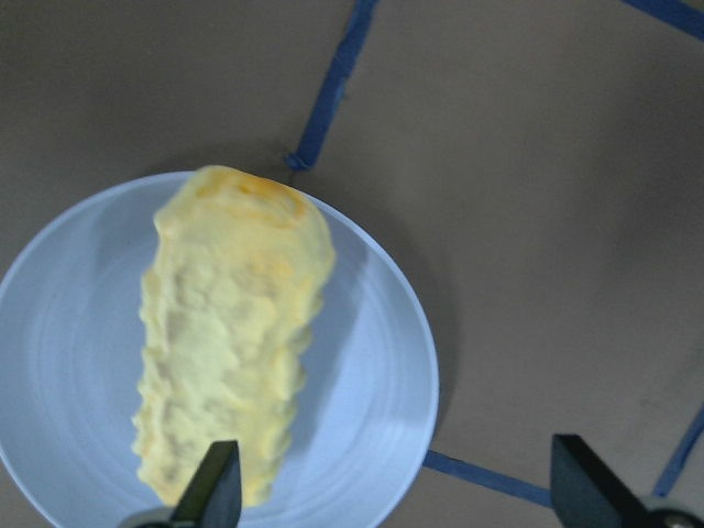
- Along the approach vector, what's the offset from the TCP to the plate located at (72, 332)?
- 3.4 in
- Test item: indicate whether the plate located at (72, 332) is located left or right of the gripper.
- left
